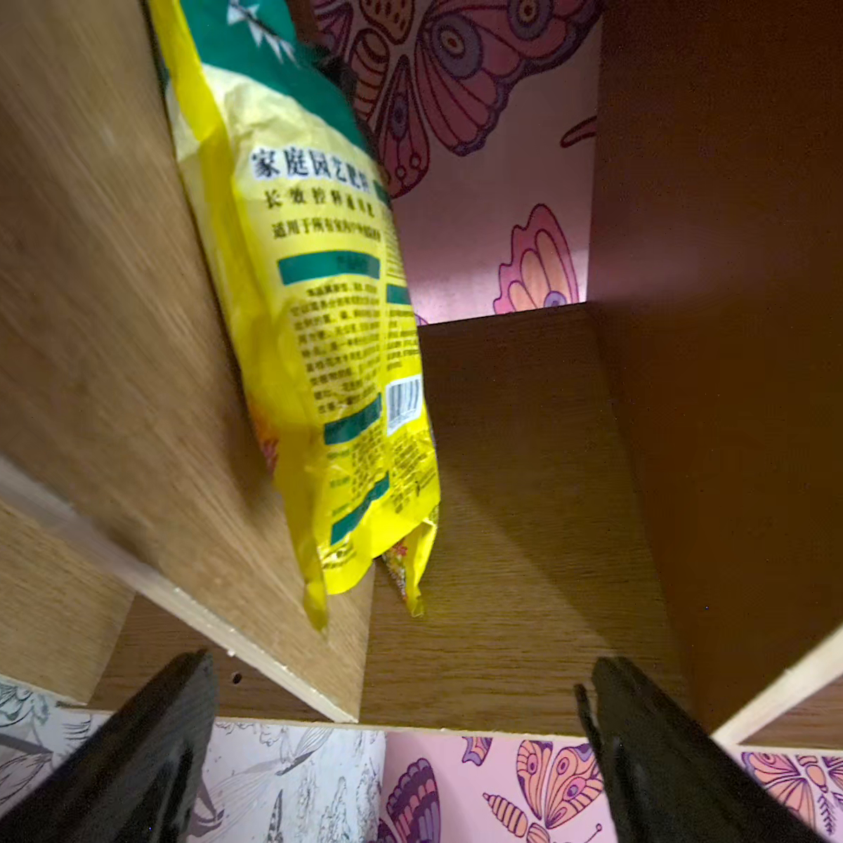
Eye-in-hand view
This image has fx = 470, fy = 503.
The horizontal offset in the image from the tool tip to the bag located at (x=323, y=329) is 0.021 m to the left.
Along where the gripper points, the separation between its tips and the bag located at (x=323, y=329) is 0.054 m.
From the hand camera's perspective, the bag located at (x=323, y=329) is offset from the gripper centerline by 0.052 m up.
